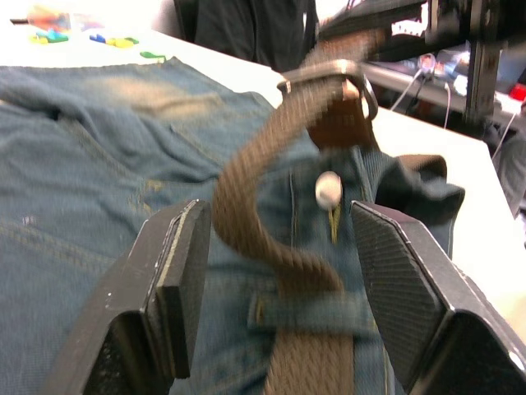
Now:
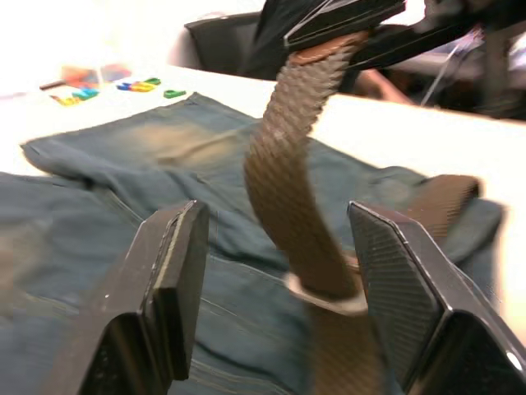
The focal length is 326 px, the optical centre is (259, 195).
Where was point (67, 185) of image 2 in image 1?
[29, 115]
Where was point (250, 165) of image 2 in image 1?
moved
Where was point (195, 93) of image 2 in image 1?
[174, 58]
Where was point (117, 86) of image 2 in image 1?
[90, 37]
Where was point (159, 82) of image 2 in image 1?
[136, 42]
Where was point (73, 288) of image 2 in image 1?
[31, 209]
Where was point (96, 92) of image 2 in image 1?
[65, 37]
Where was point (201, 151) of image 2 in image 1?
[178, 107]
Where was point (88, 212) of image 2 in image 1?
[52, 141]
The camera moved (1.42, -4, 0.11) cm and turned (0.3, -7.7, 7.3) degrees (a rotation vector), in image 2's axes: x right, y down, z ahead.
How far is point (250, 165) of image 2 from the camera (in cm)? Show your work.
Match in image 1: it moved, so can't triangulate
Depth ~ 13.0 cm
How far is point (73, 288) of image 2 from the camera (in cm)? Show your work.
Match in image 1: (31, 209)
Lens distortion: small
With the camera's turn undone = (31, 209) rotated by (-0.3, 7.7, -7.3) degrees = (94, 234)
Parallax in y = 234 - 288 = -54 px
Pixels from centre = 234 - 195 = 39 px
Depth = (focal length * move down - pixels from centre * move ahead) / parallax = (326 * (-4) - 39 * 0.11) / (-54) = (-1304 - 4.29) / (-54) = -1308.29 / (-54) = 24.2 cm
